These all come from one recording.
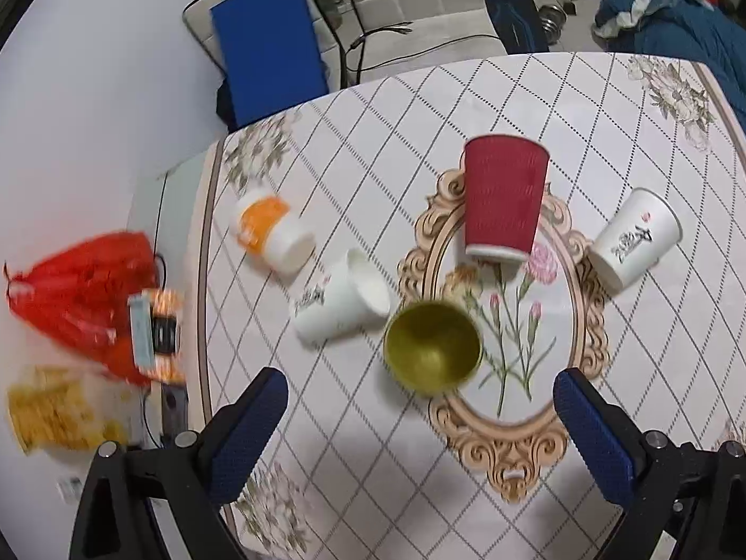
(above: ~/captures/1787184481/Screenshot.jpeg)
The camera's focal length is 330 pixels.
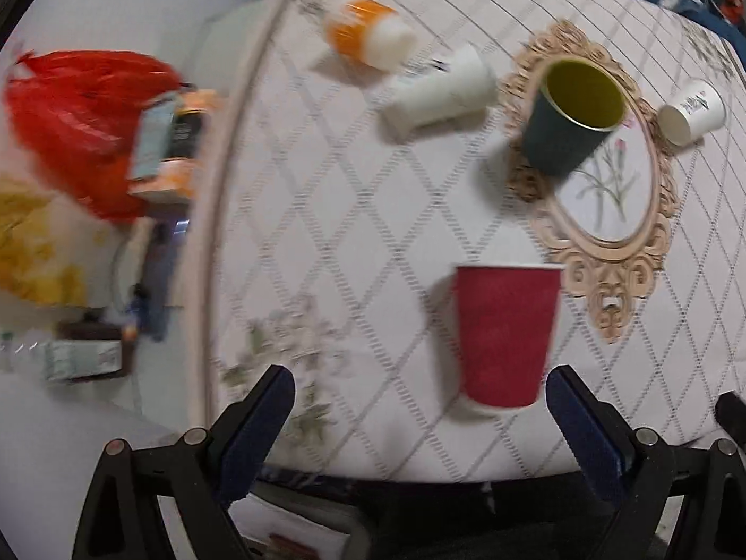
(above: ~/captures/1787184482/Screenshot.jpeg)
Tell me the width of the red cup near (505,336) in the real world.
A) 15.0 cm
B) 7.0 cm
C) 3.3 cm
B
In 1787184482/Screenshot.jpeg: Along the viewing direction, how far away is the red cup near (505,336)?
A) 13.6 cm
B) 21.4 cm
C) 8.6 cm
B
